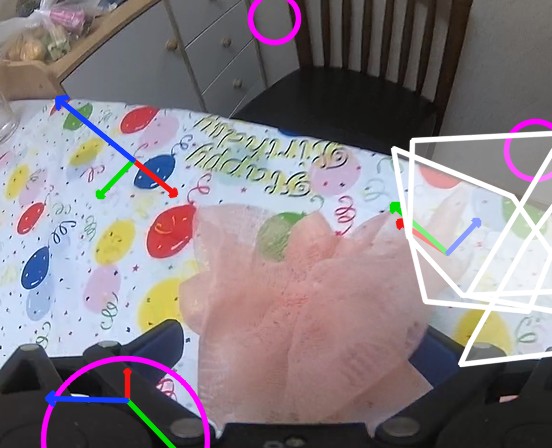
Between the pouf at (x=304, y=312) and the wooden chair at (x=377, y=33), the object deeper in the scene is the wooden chair.
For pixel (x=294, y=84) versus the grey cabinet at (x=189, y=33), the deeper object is pixel (x=294, y=84).
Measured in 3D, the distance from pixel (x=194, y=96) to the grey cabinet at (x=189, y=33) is 15.2 centimeters.
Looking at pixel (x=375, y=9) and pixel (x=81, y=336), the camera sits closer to pixel (x=81, y=336).
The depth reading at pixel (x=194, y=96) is 77.7 centimeters.
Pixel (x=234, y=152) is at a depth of 30.1 centimeters.
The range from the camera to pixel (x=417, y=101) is 77.8 centimeters.
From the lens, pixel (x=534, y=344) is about 17.8 centimeters away.
